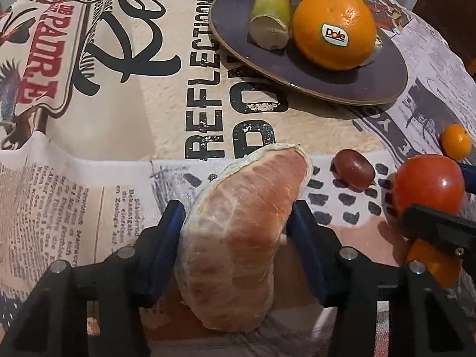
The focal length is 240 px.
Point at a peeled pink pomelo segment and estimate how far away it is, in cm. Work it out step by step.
Position in the image: (235, 223)
Opposite edges: (187, 216), (277, 244)
Span in the image = sqrt((277 - 187)**2 + (244 - 216)**2) = 94 px
Physical span ~ 4.0 cm
Depth = focal length * physical span / span in the image = 240 * 4.0 / 94 = 10.2 cm
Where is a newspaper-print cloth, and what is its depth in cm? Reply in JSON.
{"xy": [107, 59], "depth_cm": 17.0}
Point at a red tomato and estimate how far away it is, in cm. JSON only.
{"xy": [431, 181], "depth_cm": 9.9}
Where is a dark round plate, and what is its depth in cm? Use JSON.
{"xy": [378, 82], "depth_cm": 18.3}
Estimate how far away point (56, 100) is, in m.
0.144
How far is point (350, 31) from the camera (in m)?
0.141
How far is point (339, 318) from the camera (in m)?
0.051
